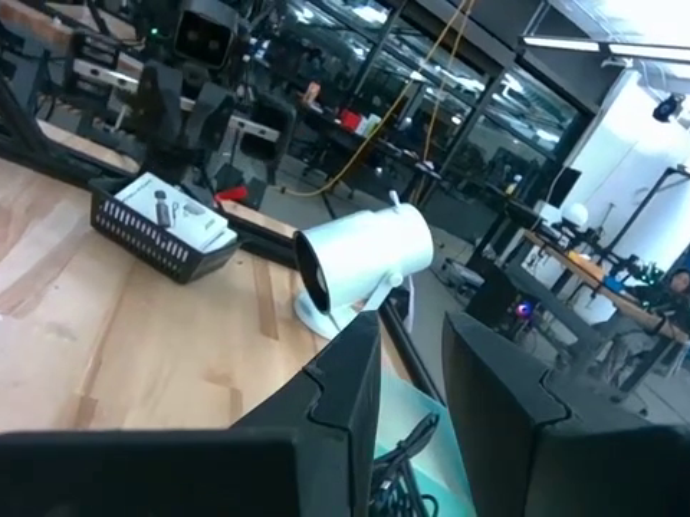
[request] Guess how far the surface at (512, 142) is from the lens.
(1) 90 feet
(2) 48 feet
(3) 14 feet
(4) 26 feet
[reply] 3
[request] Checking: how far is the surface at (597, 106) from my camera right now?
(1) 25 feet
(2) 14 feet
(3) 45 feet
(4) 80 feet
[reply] 2
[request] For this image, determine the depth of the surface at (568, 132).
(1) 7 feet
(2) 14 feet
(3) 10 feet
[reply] 2
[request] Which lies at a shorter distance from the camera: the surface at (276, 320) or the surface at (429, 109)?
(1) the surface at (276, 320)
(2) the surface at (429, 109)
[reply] 1
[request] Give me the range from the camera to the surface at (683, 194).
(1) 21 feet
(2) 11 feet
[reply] 2
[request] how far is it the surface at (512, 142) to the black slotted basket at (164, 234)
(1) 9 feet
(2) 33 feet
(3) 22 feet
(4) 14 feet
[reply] 4
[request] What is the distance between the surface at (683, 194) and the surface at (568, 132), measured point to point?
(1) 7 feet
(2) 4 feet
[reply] 2
